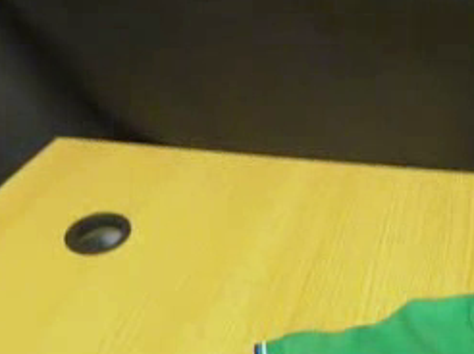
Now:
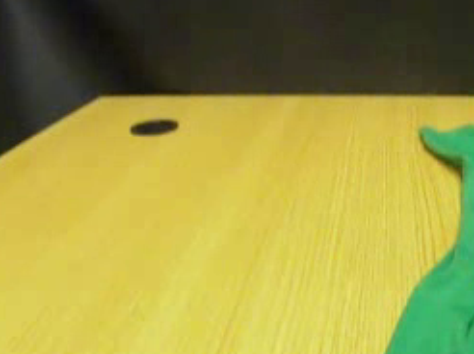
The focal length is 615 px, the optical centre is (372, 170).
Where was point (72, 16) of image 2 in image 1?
[12, 35]
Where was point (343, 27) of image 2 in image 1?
[376, 82]
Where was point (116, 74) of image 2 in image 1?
[72, 117]
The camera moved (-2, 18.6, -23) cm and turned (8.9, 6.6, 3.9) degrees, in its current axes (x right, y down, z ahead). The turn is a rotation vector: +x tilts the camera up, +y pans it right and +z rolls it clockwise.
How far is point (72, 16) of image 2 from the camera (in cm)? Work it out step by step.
Match in image 1: (12, 35)
Lens distortion: too large to triangulate
Depth by eye ≈ 70.3 cm
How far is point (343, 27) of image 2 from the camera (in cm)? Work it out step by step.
Match in image 1: (376, 82)
Lens distortion: too large to triangulate
Depth by eye ≈ 69.5 cm
